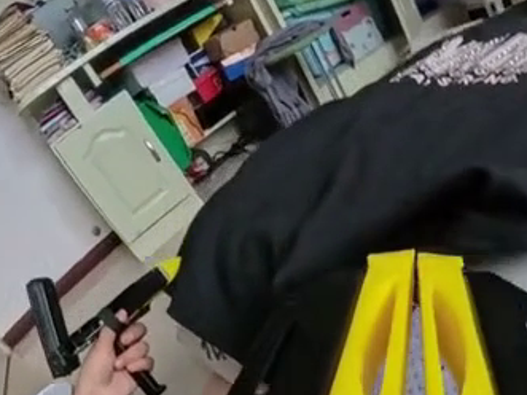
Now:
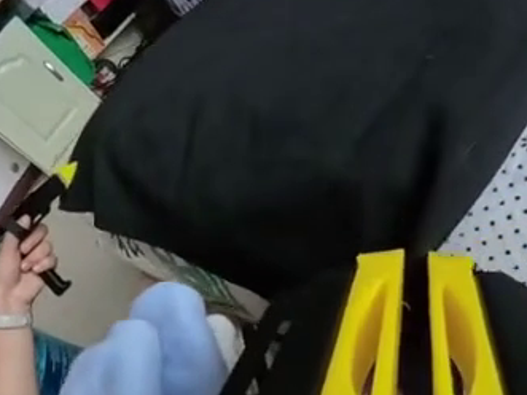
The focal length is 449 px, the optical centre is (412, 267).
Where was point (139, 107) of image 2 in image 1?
[253, 215]
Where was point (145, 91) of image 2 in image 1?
[261, 200]
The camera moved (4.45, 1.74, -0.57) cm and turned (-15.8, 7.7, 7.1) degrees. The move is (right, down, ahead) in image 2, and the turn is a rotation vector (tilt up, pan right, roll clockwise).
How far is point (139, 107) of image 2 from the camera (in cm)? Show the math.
Same point in image 1: (253, 215)
Lens distortion: too large to triangulate
Depth ~ 36.6 cm
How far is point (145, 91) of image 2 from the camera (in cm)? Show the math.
Same point in image 1: (261, 200)
Lens distortion: too large to triangulate
Depth ~ 37.7 cm
